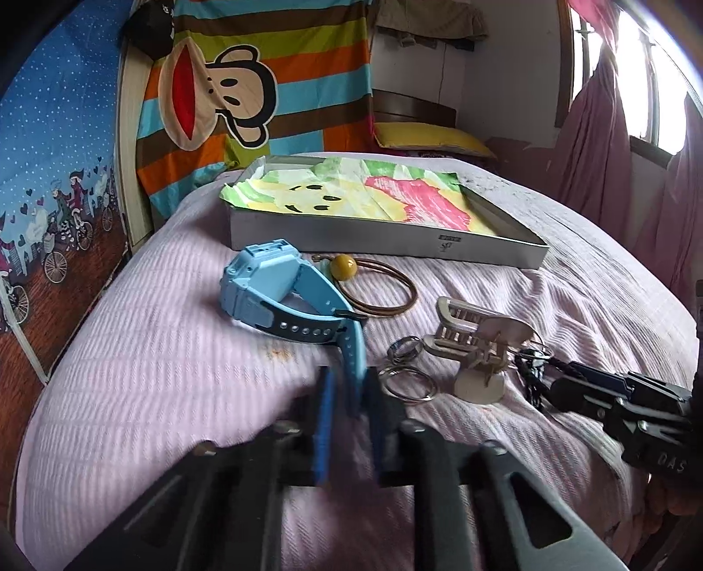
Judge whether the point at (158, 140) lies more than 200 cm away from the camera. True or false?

false

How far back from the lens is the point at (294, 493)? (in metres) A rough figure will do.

approx. 0.07 m

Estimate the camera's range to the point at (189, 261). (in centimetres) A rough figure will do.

approx. 16 cm

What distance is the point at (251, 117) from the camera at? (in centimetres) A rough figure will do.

approx. 111 cm

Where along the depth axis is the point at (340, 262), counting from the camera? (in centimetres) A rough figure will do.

approx. 18 cm

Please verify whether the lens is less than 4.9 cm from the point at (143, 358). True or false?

false

